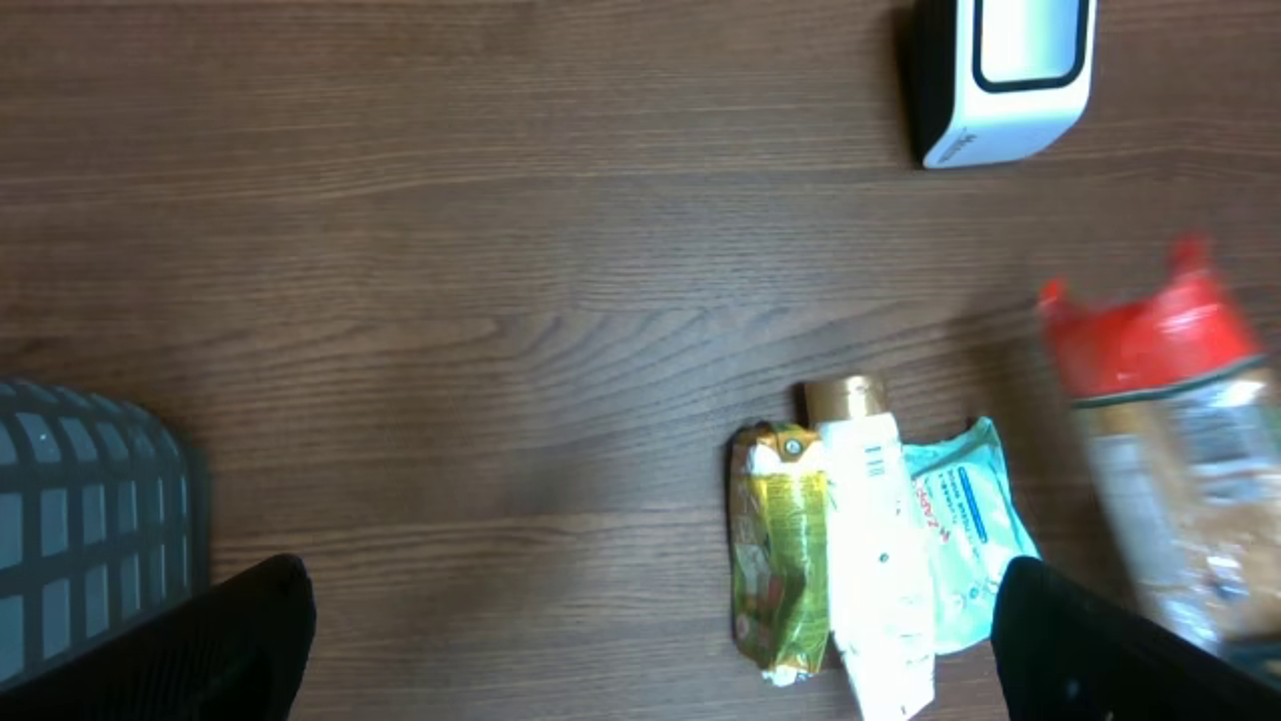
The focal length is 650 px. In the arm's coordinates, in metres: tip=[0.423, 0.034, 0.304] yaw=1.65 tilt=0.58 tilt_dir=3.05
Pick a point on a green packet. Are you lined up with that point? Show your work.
Green packet: at (775, 459)
Where the gripper would land: (584, 472)
Error right in the image ≈ 0.104 m
Error up in the image ≈ 0.011 m
Image right, in the arm's axes = (cos(yaw), sin(yaw)) = (cos(1.65), sin(1.65)) = (-0.079, 0.997)
Image up, in the arm's axes = (-sin(yaw), cos(yaw)) = (-0.997, -0.079)
Move = error right · image right + error up · image up = 0.104 · (-0.079, 0.997) + 0.011 · (-0.997, -0.079) = (-0.019, 0.103) m
Target = tip + move = (0.423, 0.034) + (-0.019, 0.103) = (0.404, 0.137) m
Length of the move = √((-0.019)² + 0.103²) = 0.105 m
Lined up (within 0.02 m)? 0.105 ≥ 0.02, so no
